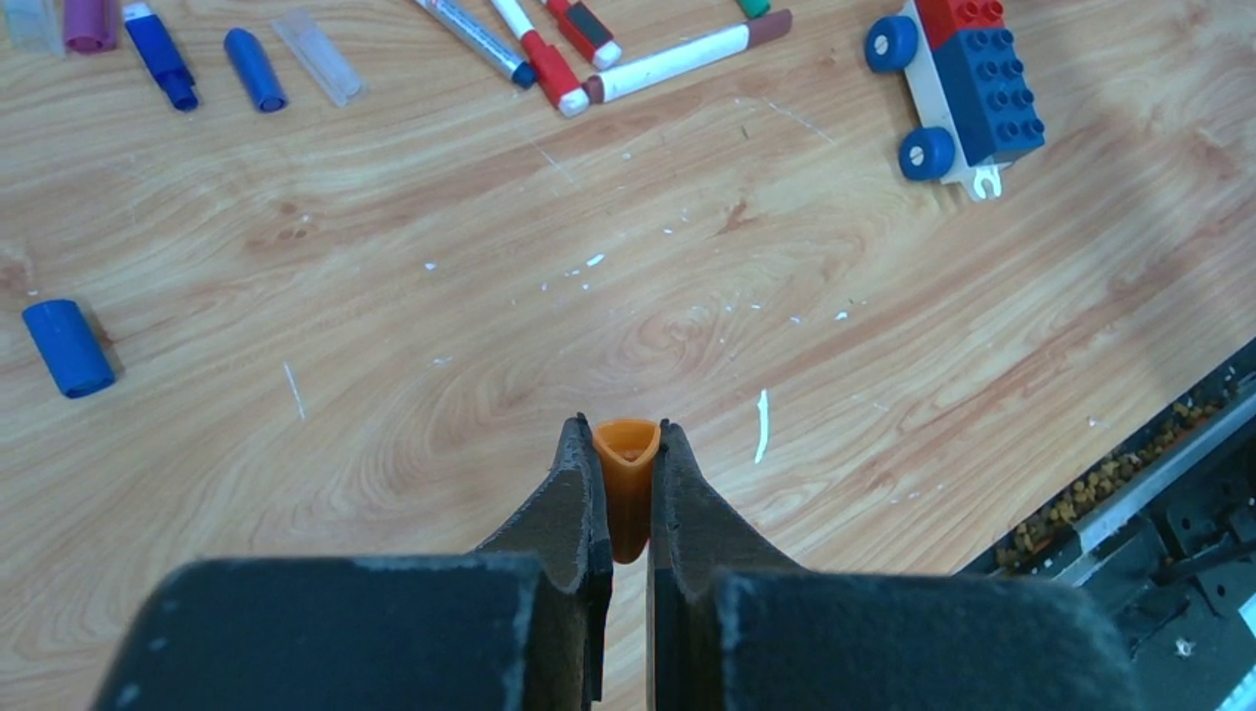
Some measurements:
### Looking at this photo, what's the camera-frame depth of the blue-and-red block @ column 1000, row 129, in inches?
~11.9 in

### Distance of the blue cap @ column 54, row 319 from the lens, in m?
~0.212 m

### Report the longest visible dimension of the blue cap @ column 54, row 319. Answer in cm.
~3.3 cm

